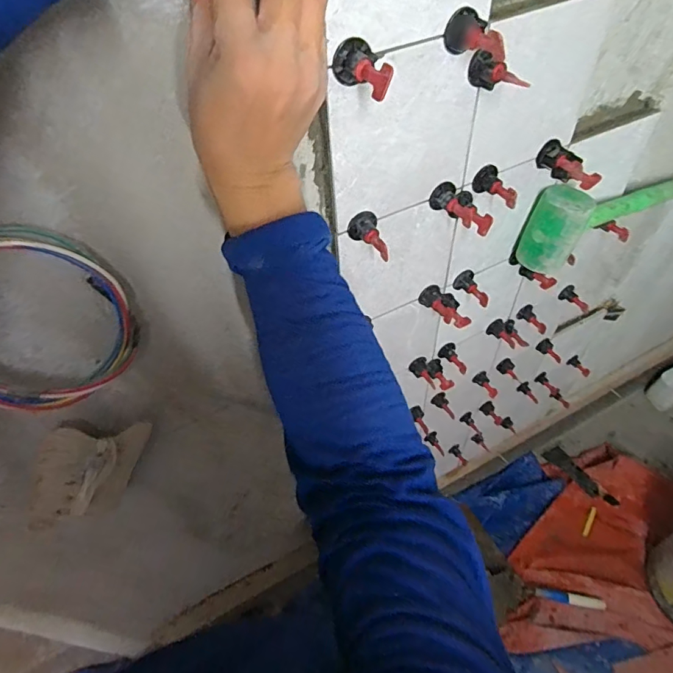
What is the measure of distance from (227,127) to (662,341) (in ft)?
4.914

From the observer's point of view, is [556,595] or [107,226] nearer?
[107,226]

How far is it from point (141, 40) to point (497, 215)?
411 millimetres

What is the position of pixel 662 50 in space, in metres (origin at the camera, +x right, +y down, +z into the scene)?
(0.371, -0.325, 0.520)

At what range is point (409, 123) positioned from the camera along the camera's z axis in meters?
0.397

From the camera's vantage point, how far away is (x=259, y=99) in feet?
0.844

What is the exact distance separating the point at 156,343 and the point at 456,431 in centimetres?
80.8

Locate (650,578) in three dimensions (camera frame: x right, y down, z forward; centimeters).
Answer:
(93.7, 72.3, 136.6)

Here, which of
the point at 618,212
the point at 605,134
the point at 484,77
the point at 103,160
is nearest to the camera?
the point at 103,160

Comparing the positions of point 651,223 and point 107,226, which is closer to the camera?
point 107,226

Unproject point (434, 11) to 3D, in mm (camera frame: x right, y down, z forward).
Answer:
(74, -244, 343)

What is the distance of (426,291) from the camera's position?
23.04 inches

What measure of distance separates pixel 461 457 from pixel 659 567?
0.739 metres

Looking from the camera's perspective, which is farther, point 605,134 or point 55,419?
point 605,134

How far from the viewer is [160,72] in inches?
12.03

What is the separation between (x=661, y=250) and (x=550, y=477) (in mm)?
917

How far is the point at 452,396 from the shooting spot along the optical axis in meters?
0.872

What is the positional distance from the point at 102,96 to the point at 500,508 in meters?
1.528

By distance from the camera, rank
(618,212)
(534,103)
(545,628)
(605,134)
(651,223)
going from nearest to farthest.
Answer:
(534,103)
(605,134)
(618,212)
(651,223)
(545,628)

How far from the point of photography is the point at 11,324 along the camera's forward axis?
0.379 meters

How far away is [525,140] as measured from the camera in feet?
1.591

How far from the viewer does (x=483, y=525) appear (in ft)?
4.886

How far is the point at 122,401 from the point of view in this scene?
0.477 m
